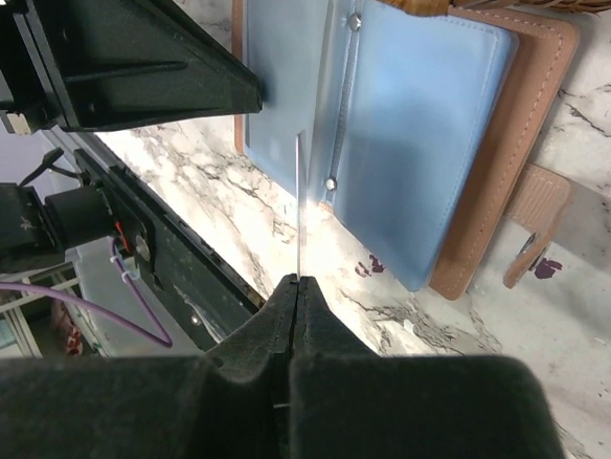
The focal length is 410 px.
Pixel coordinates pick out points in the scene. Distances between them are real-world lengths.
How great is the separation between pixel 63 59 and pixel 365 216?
139 millimetres

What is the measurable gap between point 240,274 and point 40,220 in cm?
25.4

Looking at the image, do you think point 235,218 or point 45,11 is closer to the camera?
point 45,11

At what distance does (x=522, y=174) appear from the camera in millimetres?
135

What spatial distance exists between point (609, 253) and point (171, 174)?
1.020 ft

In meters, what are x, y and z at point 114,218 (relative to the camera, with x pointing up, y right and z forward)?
(0.013, -0.217, 0.472)

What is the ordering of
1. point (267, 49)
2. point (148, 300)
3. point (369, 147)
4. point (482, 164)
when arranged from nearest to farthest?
point (482, 164) < point (369, 147) < point (267, 49) < point (148, 300)

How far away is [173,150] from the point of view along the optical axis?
1.078 ft

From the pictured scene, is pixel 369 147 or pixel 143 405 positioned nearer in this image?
pixel 143 405

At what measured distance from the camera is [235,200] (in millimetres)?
283

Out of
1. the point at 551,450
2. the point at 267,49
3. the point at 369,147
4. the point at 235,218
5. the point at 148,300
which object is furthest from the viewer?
the point at 148,300

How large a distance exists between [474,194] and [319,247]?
0.341 ft

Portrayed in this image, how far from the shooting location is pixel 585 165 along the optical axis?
121 mm

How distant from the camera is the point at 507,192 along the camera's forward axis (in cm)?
13.5

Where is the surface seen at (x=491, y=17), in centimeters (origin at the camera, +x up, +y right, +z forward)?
(6.3, 5.6, 12.0)

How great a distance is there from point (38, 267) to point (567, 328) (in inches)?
18.83

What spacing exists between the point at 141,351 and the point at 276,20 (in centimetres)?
61.5

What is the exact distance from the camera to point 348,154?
17.9 centimetres

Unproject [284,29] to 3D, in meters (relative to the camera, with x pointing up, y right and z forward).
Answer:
(0.086, -0.009, 0.176)

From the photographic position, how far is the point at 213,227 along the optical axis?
32.3 cm

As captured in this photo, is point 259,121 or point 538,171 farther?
point 259,121

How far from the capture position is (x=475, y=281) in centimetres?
16.3

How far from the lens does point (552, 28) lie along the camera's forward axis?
110mm
